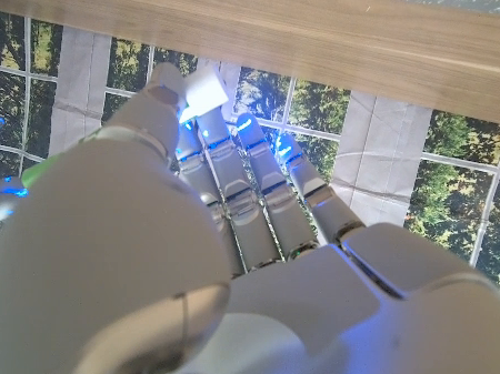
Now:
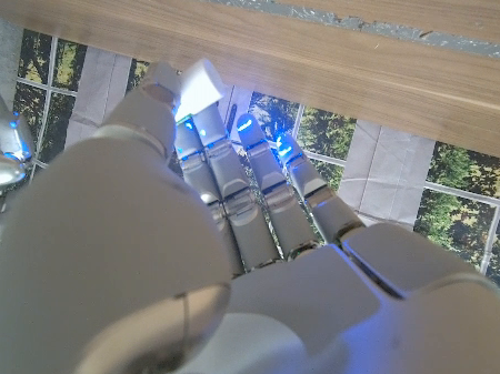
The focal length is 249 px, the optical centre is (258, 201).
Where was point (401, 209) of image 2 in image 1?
[398, 182]
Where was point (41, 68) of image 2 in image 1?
[17, 53]
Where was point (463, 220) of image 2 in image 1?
[460, 189]
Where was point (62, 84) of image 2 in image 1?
[41, 70]
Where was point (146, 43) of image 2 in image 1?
[124, 19]
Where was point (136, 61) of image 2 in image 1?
[116, 40]
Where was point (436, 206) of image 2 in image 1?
[433, 177]
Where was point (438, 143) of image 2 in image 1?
[435, 112]
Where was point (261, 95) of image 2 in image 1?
[250, 70]
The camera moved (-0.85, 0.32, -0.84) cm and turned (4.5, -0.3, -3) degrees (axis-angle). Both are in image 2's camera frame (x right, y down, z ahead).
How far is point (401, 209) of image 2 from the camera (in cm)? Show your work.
In image 1: (398, 182)
Lens distortion: small
Without the rotation = (398, 182) rotated by (-4.5, 0.3, 3) degrees = (400, 209)
Shift in x = 400 - 401 = -1 px, too small to triangulate
Depth ~ 47.8 cm
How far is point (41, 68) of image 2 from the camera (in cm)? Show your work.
In image 1: (17, 53)
Lens distortion: small, but non-square pixels can throw off triangulation
Depth ~ 69.1 cm
